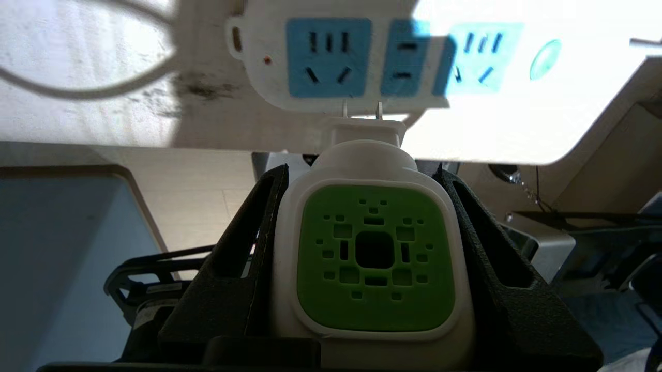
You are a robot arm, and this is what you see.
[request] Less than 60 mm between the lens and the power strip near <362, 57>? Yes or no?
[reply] no
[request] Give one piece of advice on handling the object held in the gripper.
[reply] Grip it firmly by its body and keep its metal prongs straight so they don't bend.
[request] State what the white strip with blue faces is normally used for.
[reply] Supplying power to several plugs
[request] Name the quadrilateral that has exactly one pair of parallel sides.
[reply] Trapezoid (also called a trapezium)
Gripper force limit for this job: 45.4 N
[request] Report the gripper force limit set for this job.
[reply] The gripper force limit is 45.4 N.
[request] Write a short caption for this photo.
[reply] A gripper holds a white plug with a green face, its prongs pointing towards a white power strip with blue socket faces.
